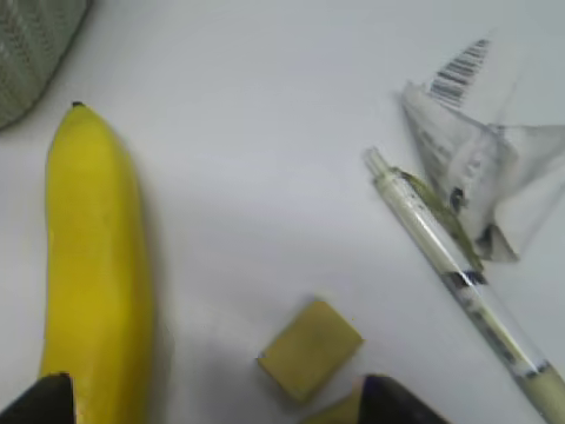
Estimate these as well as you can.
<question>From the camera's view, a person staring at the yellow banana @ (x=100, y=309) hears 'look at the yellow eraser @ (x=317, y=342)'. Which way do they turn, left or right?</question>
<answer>Right</answer>
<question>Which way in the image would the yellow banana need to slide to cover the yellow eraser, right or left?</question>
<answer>Right</answer>
